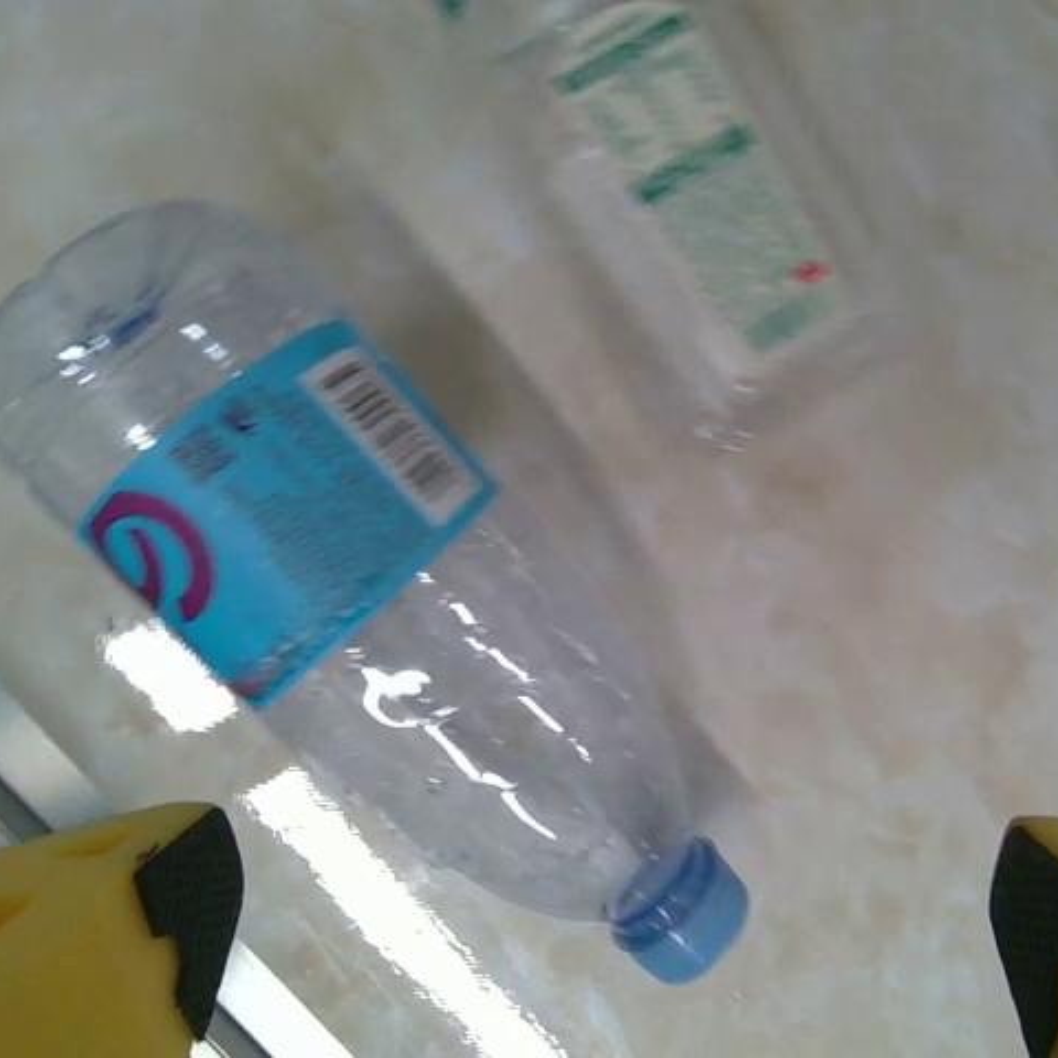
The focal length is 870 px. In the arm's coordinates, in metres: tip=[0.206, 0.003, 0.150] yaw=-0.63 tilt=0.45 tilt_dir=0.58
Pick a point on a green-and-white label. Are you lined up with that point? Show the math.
Green-and-white label: pixel (640, 78)
Spot straight below the gripper: (543, 688)
Gap right in the picture ≈ 0.017 m
Gap up in the picture ≈ 0.121 m
Picture right, in the arm's axes = (cos(yaw), sin(yaw)) = (cos(-0.63), sin(-0.63)) = (0.808, -0.589)
Picture up, in the arm's axes = (-sin(yaw), cos(yaw)) = (0.589, 0.808)
Move = gap right × picture right + gap up × picture up = 0.017 × (0.808, -0.589) + 0.121 × (0.589, 0.808) = (0.085, 0.088) m
New position = tip + move = (0.206, 0.003) + (0.085, 0.088) = (0.291, 0.091) m
Distance to move = √(0.085² + 0.088²) = 0.122 m
Lined up (within 0.02 m)? 0.122 ≥ 0.02, so no
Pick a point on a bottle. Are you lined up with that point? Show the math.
Bottle: pixel (190, 402)
Spot straight below the gripper: (543, 688)
Gap right in the picture ≈ -0.064 m
Gap up in the picture ≈ 0.055 m
Picture right, in the arm's axes = (cos(yaw), sin(yaw)) = (cos(-0.63), sin(-0.63)) = (0.808, -0.589)
Picture up, in the arm's axes = (-sin(yaw), cos(yaw)) = (0.589, 0.808)
Move = gap right × picture right + gap up × picture up = -0.064 × (0.808, -0.589) + 0.055 × (0.589, 0.808) = (-0.019, 0.082) m
New position = tip + move = (0.206, 0.003) + (-0.019, 0.082) = (0.187, 0.085) m
Distance to move = √((-0.019)² + 0.082²) = 0.084 m
Lined up (within 0.02 m)? 0.084 ≥ 0.02, so no
